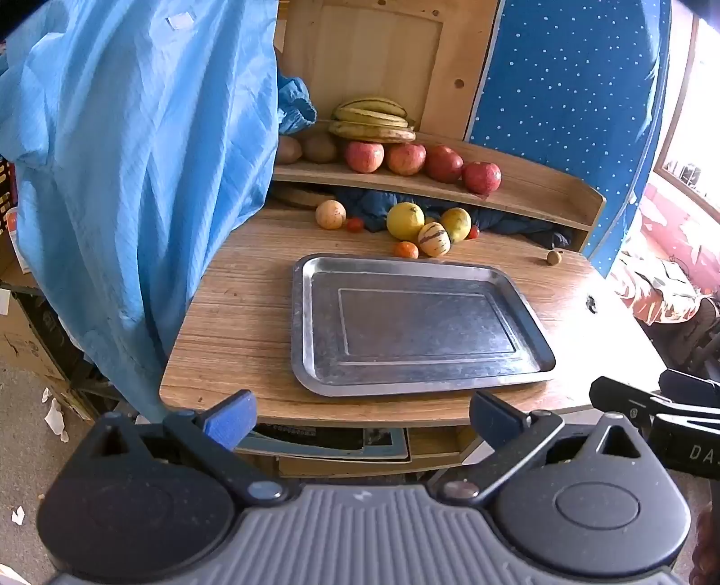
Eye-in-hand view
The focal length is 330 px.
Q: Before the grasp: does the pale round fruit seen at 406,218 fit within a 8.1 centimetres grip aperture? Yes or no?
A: yes
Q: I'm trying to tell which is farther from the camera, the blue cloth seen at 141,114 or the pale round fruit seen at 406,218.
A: the pale round fruit
